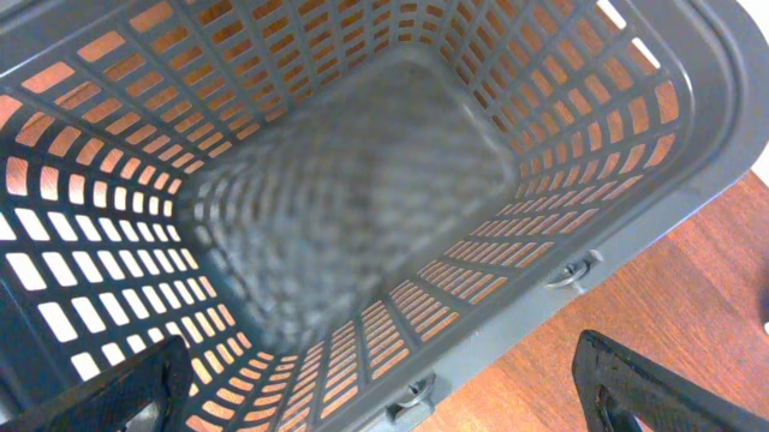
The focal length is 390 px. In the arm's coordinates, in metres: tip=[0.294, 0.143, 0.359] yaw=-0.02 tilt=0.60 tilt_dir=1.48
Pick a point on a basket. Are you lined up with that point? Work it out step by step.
Basket: at (425, 156)
Going straight down, the gripper lands at: (368, 290)
Offset right in the image: about 0.065 m
Offset up in the image: about 0.157 m
Image right, in the arm's axes = (cos(yaw), sin(yaw)) = (cos(-0.02), sin(-0.02)) = (1.000, -0.020)
Image up, in the arm's axes = (-sin(yaw), cos(yaw)) = (0.020, 1.000)
Move = offset right * image right + offset up * image up = 0.065 * (1.000, -0.020) + 0.157 * (0.020, 1.000) = (0.068, 0.156) m
New position = tip + move = (0.294, 0.143) + (0.068, 0.156) = (0.362, 0.299) m
Length of the move = sqrt(0.068^2 + 0.156^2) = 0.170 m
Lined up (within 0.02 m)? 0.170 >= 0.02, so no
